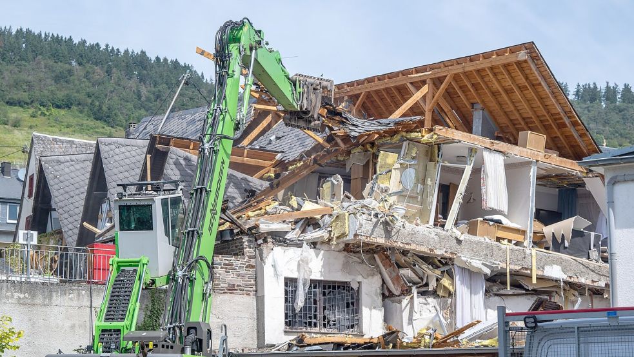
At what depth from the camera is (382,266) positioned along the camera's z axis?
22422mm

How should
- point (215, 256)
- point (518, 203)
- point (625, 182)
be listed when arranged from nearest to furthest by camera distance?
point (625, 182) < point (215, 256) < point (518, 203)

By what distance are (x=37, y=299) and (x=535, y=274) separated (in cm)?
1302

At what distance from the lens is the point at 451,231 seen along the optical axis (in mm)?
22781

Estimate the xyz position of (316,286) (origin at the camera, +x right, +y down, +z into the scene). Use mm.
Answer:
(-16, 2747, 21828)

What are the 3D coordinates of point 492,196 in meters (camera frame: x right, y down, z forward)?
(4.79, 0.49, 23.53)

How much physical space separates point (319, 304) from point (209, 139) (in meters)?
6.67

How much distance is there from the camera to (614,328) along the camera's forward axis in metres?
7.99

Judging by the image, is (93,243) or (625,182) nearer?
(625,182)

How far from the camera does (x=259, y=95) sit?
22281mm

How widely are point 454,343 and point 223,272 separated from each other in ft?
18.7

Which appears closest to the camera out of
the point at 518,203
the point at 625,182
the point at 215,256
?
the point at 625,182

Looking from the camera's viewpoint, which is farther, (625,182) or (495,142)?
(495,142)

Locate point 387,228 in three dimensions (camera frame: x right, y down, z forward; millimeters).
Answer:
(1781, 1246, 21609)

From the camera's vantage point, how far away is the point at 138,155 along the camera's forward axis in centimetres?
2714

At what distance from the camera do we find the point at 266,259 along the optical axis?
21.1 metres

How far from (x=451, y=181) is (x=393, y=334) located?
8.19 meters

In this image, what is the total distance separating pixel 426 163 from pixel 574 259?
16.6 ft

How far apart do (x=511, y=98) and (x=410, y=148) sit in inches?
141

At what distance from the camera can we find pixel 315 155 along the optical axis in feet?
81.8

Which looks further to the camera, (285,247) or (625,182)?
(285,247)

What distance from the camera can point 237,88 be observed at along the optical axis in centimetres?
1748

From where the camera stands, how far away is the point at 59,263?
829 inches
